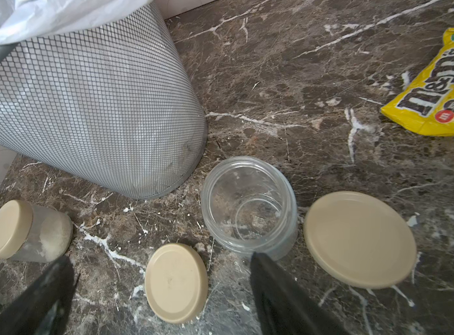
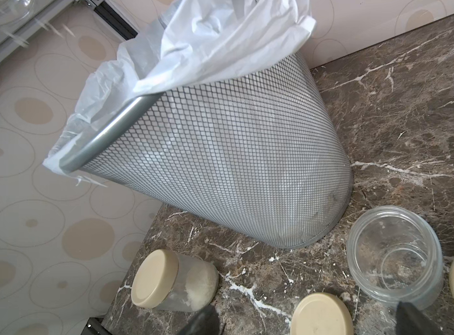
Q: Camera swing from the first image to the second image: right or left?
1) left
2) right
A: 1)
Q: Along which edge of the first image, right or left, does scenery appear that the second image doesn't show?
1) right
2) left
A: 1)
